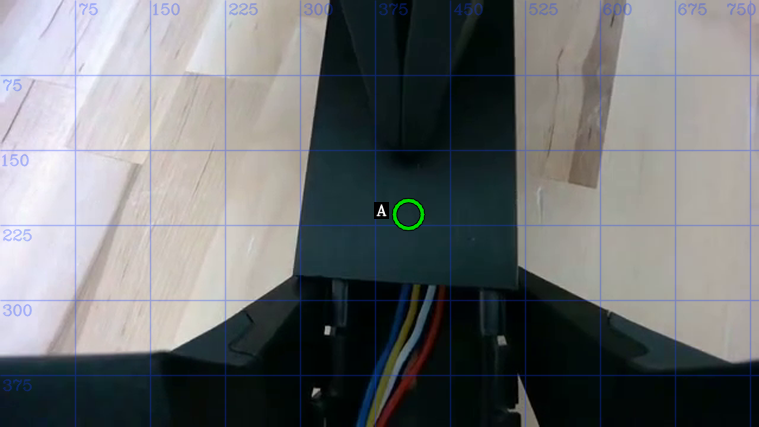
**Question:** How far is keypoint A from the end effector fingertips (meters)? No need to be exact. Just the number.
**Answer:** 0.03

